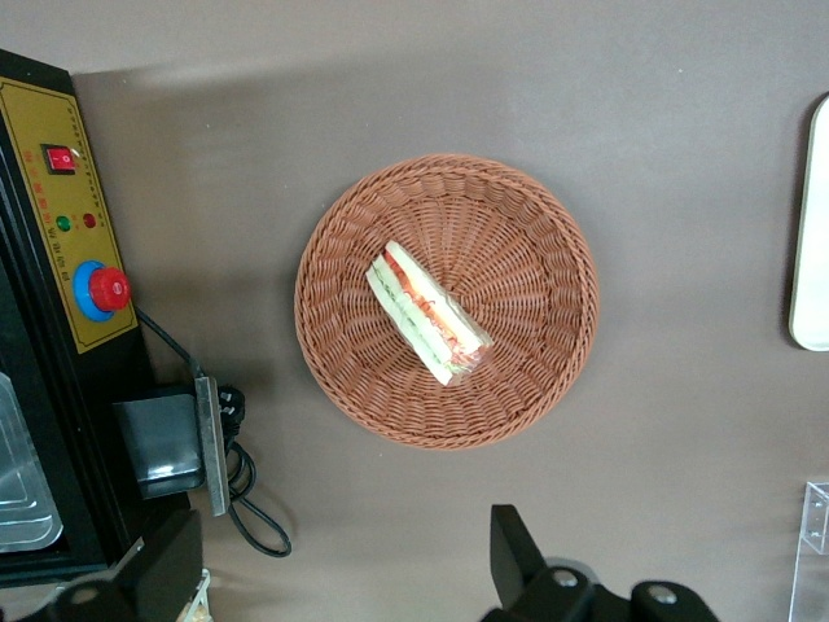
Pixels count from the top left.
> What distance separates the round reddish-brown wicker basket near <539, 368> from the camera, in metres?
0.528 m.
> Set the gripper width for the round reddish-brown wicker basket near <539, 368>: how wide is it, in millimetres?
Approximately 293 mm.
